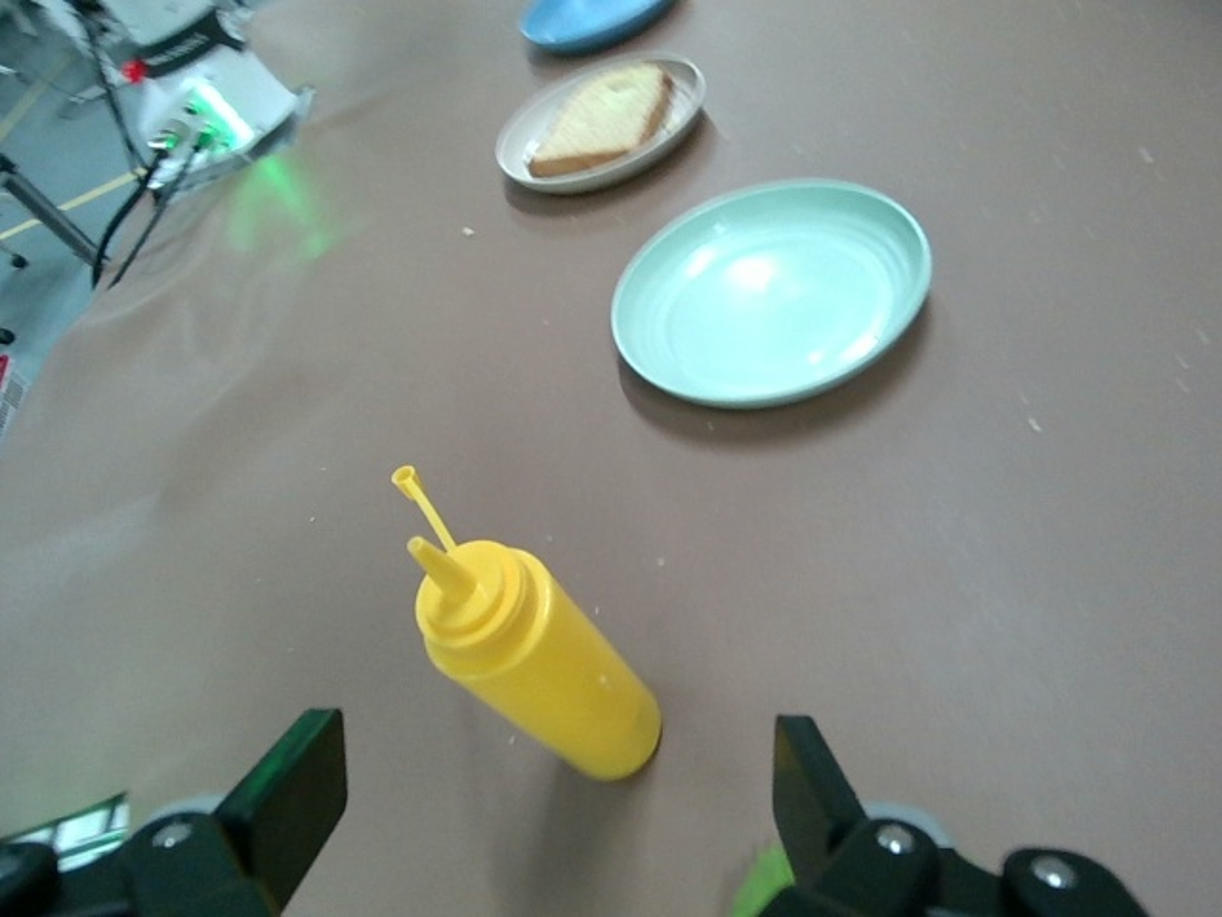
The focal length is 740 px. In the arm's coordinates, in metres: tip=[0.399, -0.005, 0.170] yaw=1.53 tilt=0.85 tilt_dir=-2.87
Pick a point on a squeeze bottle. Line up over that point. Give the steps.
Squeeze bottle: at (533, 661)
Spot straight below the gripper: (736, 872)
Offset right in the image ≈ -0.033 m
Offset up in the image ≈ 0.043 m
Image right, in the arm's axes = (cos(yaw), sin(yaw)) = (cos(1.53), sin(1.53)) = (0.041, 0.999)
Image up, in the arm's axes = (-sin(yaw), cos(yaw)) = (-0.999, 0.041)
Move = offset right × image right + offset up × image up = -0.033 × (0.041, 0.999) + 0.043 × (-0.999, 0.041) = (-0.044, -0.031) m
New position = tip + move = (0.399, -0.005) + (-0.044, -0.031) = (0.355, -0.036) m
Length of the move = √((-0.044)² + (-0.031)²) = 0.054 m
Already lined up (within 0.02 m)? 0.054 ≥ 0.02, so no
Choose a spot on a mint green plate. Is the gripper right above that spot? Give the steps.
Mint green plate: at (776, 289)
Spot straight below the gripper: (736, 872)
Offset right in the image ≈ 0.068 m
Offset up in the image ≈ 0.335 m
Image right, in the arm's axes = (cos(yaw), sin(yaw)) = (cos(1.53), sin(1.53)) = (0.041, 0.999)
Image up, in the arm's axes = (-sin(yaw), cos(yaw)) = (-0.999, 0.041)
Move = offset right × image right + offset up × image up = 0.068 × (0.041, 0.999) + 0.335 × (-0.999, 0.041) = (-0.332, 0.082) m
New position = tip + move = (0.399, -0.005) + (-0.332, 0.082) = (0.067, 0.077) m
Length of the move = √((-0.332)² + 0.082²) = 0.342 m
Lined up (within 0.02 m)? 0.342 ≥ 0.02, so no
